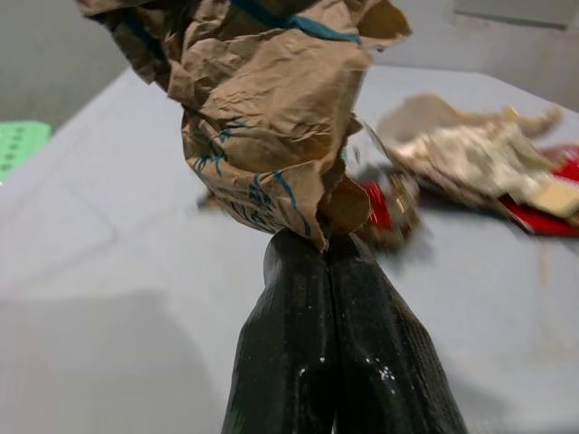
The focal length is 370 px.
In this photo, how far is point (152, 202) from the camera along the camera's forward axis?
0.252m

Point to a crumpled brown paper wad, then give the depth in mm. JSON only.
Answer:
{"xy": [261, 109], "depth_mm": 94}

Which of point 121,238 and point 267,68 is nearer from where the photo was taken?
point 267,68

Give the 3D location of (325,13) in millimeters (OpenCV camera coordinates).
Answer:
(8, -54, 96)

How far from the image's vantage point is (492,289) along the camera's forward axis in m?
0.212

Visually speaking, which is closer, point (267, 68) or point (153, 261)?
point (267, 68)

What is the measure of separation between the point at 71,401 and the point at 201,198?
151mm

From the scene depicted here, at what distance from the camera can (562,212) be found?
0.878ft

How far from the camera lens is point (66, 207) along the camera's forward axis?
0.785 ft

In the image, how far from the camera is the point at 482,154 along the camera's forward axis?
0.287 m

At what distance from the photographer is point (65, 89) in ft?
2.766

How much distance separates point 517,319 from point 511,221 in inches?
4.32

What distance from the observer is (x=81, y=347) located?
15.4cm

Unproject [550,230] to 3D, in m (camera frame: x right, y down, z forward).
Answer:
(0.184, 0.008, 0.263)

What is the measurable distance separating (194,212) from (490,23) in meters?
0.899

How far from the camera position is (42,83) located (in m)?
0.836

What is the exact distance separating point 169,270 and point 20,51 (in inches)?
35.71
